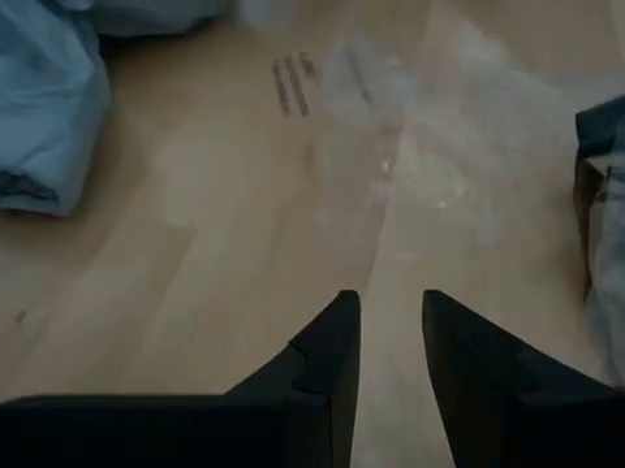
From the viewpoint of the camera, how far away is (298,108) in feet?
0.847

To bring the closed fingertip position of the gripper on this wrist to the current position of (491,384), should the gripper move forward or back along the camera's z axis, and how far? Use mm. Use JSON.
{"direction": "back", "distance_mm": 44}

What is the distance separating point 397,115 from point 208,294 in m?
0.147

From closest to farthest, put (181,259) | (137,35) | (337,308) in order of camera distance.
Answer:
(337,308)
(181,259)
(137,35)

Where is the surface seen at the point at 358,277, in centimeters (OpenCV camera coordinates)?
(2.1, 1.9, 18.6)

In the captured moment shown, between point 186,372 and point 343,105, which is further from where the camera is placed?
point 343,105

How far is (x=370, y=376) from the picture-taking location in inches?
6.34

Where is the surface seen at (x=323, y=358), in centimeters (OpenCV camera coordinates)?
(0.2, 2.0, 6.9)

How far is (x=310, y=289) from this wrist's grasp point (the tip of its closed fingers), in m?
0.082

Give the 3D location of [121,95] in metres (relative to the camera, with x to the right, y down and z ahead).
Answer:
(-0.122, -0.090, 0.286)

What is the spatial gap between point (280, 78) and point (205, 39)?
7.9cm

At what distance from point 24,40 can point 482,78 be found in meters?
0.252

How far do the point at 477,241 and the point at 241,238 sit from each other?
4.39 inches

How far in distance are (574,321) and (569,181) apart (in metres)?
0.079

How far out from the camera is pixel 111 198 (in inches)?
9.17

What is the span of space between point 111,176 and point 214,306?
0.353 ft

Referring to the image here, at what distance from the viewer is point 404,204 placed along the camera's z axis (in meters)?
0.206

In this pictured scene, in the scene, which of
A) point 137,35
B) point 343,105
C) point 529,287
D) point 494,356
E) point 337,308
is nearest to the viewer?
point 494,356

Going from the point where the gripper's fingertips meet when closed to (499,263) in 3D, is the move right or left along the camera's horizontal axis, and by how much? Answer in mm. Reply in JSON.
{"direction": "right", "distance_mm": 62}

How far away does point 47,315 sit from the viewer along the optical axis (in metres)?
0.196

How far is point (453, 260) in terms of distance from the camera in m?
0.185

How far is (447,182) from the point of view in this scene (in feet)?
0.693

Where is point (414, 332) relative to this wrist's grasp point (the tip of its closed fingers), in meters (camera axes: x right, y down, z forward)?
(0.020, 0.020, 0.061)

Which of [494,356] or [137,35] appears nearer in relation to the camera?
[494,356]

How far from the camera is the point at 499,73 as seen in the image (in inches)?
10.15

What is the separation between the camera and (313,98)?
0.262 m

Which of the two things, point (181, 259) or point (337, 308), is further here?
point (181, 259)
